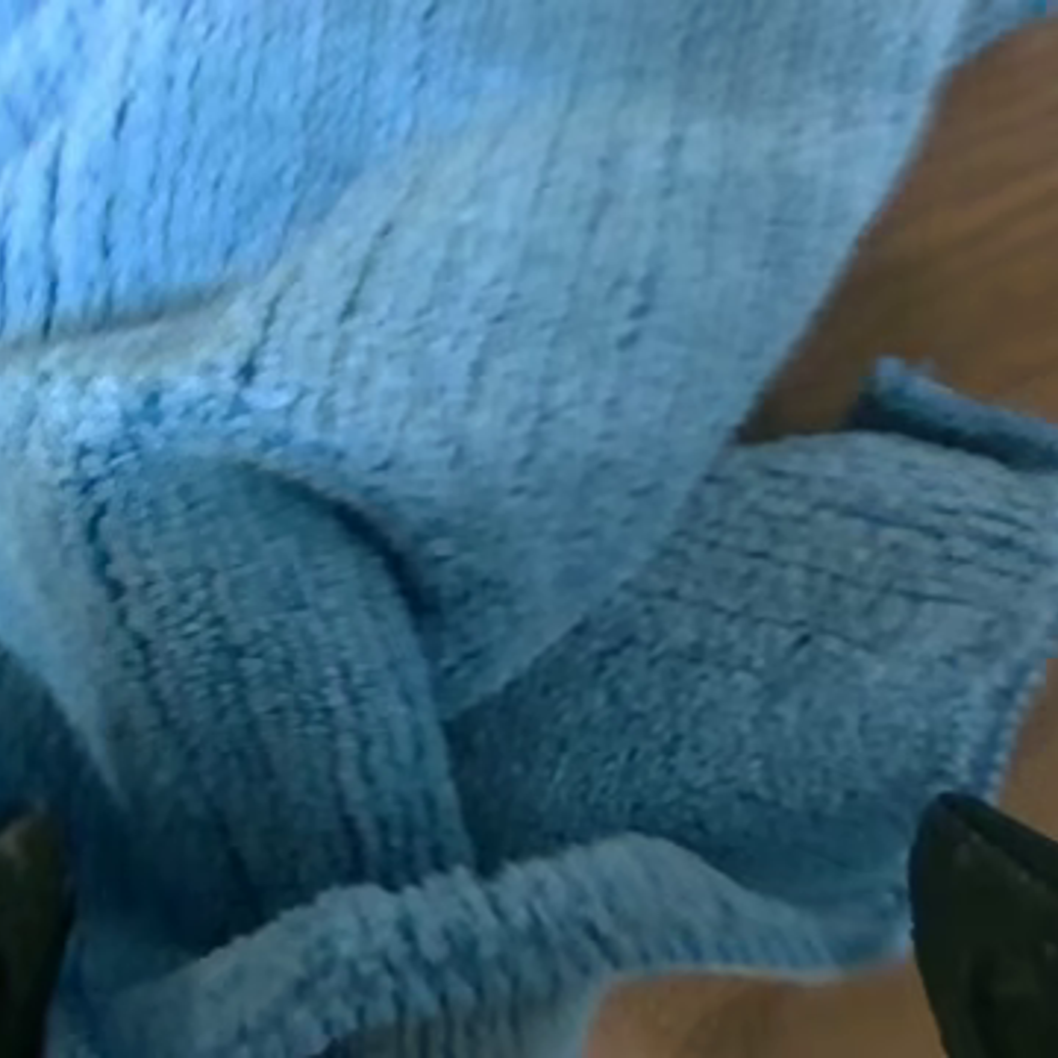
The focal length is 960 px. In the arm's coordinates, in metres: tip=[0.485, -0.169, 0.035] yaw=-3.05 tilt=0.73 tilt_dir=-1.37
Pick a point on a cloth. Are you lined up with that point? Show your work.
Cloth: at (218, 518)
Where the gripper would land if lowered straight down: (498, 858)
Error right in the image ≈ -0.030 m
Error up in the image ≈ 0.038 m
Image right, in the arm's axes = (cos(yaw), sin(yaw)) = (cos(-3.05), sin(-3.05)) = (-0.996, -0.091)
Image up, in the arm's axes = (-sin(yaw), cos(yaw)) = (0.091, -0.996)
Move = error right × image right + error up × image up = -0.030 × (-0.996, -0.091) + 0.038 × (0.091, -0.996) = (0.033, -0.035) m
Target = tip + move = (0.485, -0.169) + (0.033, -0.035) = (0.518, -0.204) m
Distance to move = √(0.033² + (-0.035)²) = 0.048 m
Lined up (within 0.02 m)? 0.048 ≥ 0.02, so no
